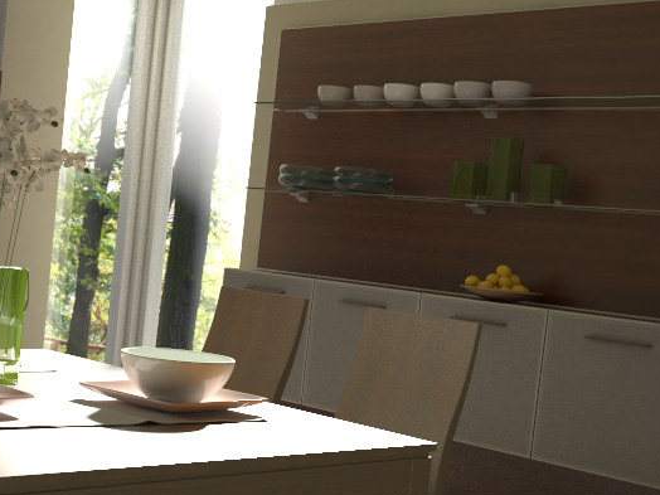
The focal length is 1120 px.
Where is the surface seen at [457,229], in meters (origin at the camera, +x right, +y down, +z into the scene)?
(0.56, -0.08, 4.89)

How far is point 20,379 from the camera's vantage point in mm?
2496

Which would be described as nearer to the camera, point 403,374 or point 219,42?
point 403,374

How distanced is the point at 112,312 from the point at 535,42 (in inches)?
122

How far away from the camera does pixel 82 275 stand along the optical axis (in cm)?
643

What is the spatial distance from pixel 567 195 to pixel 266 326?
1.83 meters

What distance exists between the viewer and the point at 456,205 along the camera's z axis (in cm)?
491

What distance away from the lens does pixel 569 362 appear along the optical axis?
4048 millimetres

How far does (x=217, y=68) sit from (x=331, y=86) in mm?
1346

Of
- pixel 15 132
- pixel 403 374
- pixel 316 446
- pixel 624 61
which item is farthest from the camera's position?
pixel 624 61

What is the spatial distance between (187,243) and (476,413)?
2.60 metres

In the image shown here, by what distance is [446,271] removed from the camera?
4913 mm

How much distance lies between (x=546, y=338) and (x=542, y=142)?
92 centimetres

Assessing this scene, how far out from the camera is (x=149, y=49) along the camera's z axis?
6.64m

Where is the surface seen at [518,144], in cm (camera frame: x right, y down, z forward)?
(76, -41, 452)

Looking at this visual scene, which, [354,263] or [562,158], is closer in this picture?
[562,158]

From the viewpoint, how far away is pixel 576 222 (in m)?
4.48

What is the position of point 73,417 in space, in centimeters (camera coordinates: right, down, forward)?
(-47, 31, 204)

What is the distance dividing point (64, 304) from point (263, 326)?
345 centimetres

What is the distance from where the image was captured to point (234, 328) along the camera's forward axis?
324cm

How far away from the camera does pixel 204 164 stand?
20.9ft

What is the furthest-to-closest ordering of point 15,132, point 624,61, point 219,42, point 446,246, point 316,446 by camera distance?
point 219,42 → point 446,246 → point 624,61 → point 15,132 → point 316,446

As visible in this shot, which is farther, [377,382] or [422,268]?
[422,268]
